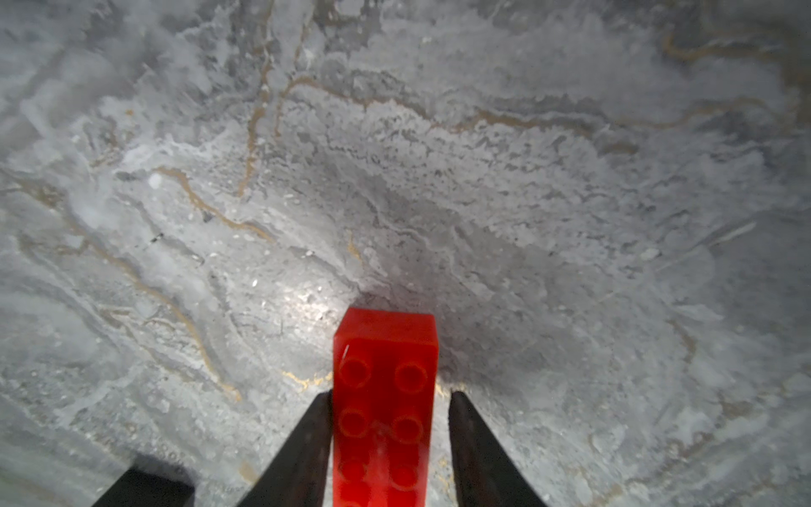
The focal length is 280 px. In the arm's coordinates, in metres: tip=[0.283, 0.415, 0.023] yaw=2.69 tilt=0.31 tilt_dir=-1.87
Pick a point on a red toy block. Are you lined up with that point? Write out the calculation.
Red toy block: at (384, 344)
Going straight down, the gripper lands at: (395, 410)
Error right in the image ≈ -0.003 m
Error up in the image ≈ 0.026 m
Image right, in the arm's axes = (cos(yaw), sin(yaw)) = (cos(2.69), sin(2.69)) = (-0.900, 0.436)
Image up, in the arm's axes = (-sin(yaw), cos(yaw)) = (-0.436, -0.900)
Move = error right * image right + error up * image up = -0.003 * (-0.900, 0.436) + 0.026 * (-0.436, -0.900) = (-0.009, -0.025) m
New position = tip + move = (0.283, 0.415) + (-0.009, -0.025) = (0.274, 0.390) m
Length of the move = sqrt((-0.009)^2 + (-0.025)^2) = 0.027 m
Lined up (within 0.02 m)? 0.027 >= 0.02, so no
